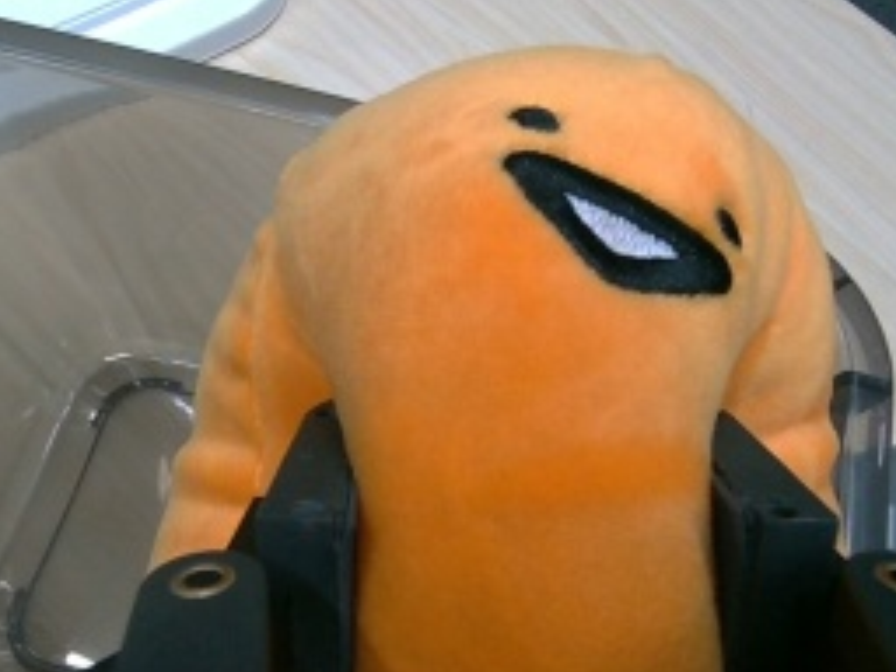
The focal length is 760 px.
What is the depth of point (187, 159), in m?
0.194
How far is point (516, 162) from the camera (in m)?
0.076
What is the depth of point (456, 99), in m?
0.083
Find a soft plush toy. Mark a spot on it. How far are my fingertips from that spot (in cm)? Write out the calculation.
Where the fingertips would meet: at (506, 446), depth ≈ 11.2 cm
Soft plush toy: at (533, 281), depth ≈ 7.3 cm
Forward = object depth − fingertip depth = 7.3 − 11.2 = -3.9 cm
Right of the fingertips ≈ -0.1 cm
Down from the fingertips ≈ -1.8 cm
Distance = √(forward² + right² + down²) = √((-3.9)² + (-0.1)² + (-1.8)²) = 4.3 cm
